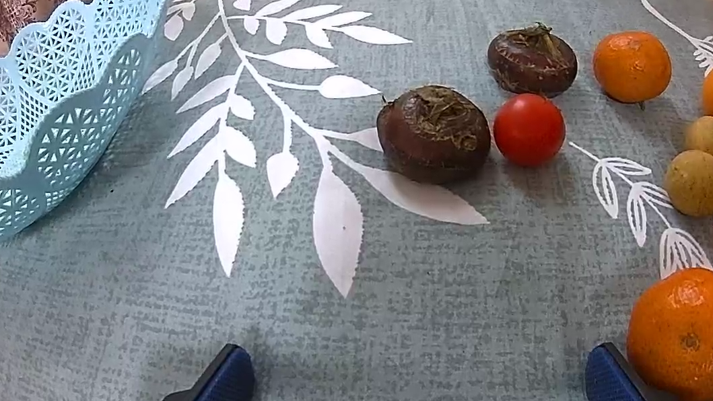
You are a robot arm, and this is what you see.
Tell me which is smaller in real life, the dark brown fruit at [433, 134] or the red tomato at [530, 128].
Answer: the red tomato
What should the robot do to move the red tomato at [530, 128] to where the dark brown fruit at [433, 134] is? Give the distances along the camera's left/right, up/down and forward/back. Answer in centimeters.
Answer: left: 3.5 cm, down: 0.4 cm, back: 0.3 cm
